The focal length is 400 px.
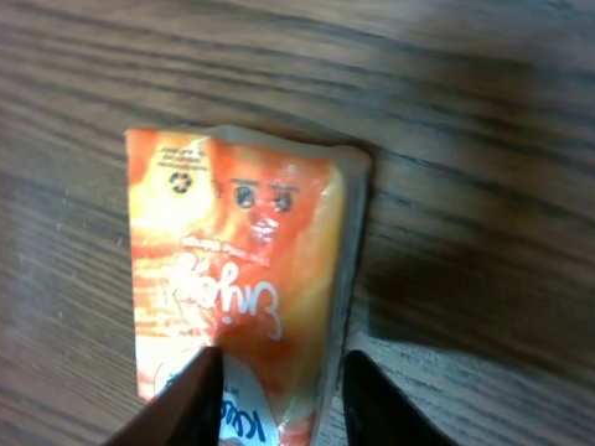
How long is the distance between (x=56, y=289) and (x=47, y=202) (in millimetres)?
34

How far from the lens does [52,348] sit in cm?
16.0

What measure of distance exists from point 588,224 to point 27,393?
8.51 inches

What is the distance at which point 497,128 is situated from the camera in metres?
0.083

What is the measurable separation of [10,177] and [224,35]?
0.100 meters

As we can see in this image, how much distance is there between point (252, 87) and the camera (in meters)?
0.099

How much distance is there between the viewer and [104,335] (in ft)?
0.477

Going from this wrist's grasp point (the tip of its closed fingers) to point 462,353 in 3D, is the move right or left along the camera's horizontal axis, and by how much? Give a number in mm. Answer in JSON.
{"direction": "right", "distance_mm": 43}

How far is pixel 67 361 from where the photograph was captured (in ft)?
0.519

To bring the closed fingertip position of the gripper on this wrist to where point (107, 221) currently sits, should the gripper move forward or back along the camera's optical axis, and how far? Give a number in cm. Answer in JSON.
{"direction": "forward", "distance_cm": 3.4}

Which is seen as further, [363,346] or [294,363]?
[363,346]

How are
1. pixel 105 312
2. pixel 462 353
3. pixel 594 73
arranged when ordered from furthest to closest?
1. pixel 105 312
2. pixel 462 353
3. pixel 594 73

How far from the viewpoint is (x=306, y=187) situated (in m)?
0.079

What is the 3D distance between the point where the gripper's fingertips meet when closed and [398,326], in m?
0.031

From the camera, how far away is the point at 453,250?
0.093 meters

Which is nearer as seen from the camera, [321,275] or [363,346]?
[321,275]

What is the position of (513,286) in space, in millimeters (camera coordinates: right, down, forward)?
(48, 14, 90)

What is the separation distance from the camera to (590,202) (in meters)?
0.081

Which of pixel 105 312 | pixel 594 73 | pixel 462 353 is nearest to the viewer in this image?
pixel 594 73

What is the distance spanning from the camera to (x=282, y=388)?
0.291 ft

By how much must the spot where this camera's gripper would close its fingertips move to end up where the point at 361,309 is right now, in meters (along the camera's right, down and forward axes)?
(0.019, -0.012, 0.010)

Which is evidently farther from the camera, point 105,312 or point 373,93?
point 105,312

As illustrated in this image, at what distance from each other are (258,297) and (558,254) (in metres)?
0.064

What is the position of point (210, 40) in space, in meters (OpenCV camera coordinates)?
(-0.022, -0.046, 0.100)

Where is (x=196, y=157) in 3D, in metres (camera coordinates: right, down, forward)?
(-0.022, -0.014, 0.087)

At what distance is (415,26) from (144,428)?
8.9 cm

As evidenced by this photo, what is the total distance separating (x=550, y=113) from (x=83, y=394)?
18.3cm
